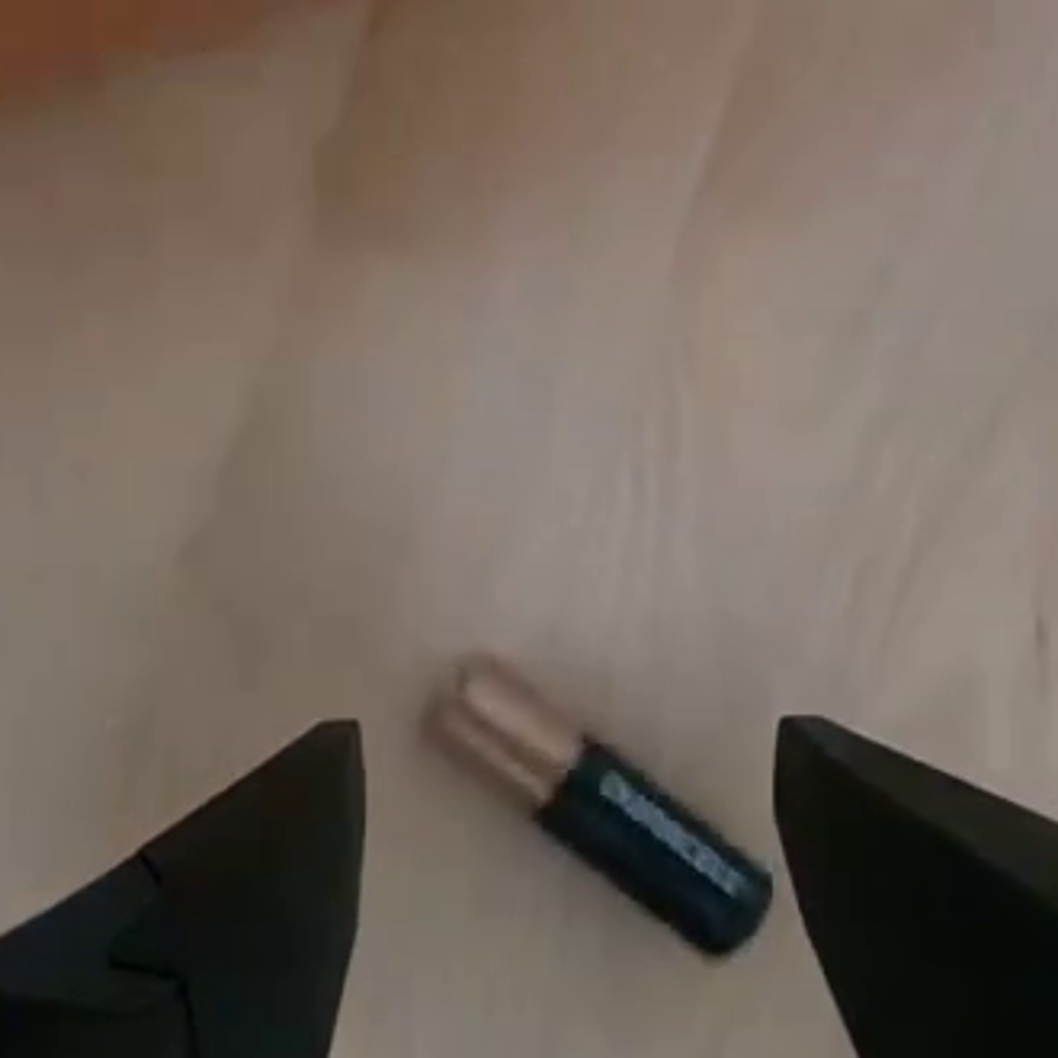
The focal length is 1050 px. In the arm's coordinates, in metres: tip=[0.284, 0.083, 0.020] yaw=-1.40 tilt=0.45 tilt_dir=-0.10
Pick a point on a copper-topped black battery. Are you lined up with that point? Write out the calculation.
Copper-topped black battery: at (597, 799)
Spot straight below the gripper: (534, 744)
Error right in the image ≈ 0.007 m
Error up in the image ≈ -0.006 m
Image right, in the arm's axes = (cos(yaw), sin(yaw)) = (cos(-1.40), sin(-1.40)) = (0.170, -0.985)
Image up, in the arm's axes = (-sin(yaw), cos(yaw)) = (0.985, 0.170)
Move = error right * image right + error up * image up = 0.007 * (0.170, -0.985) + (-0.006) * (0.985, 0.170) = (-0.005, -0.008) m
Goal = tip + move = (0.284, 0.083) + (-0.005, -0.008) = (0.279, 0.075) m
Length of the move = sqrt((-0.005)^2 + (-0.008)^2) = 0.009 m
Lined up (within 0.02 m)? 0.009 < 0.02, so yes
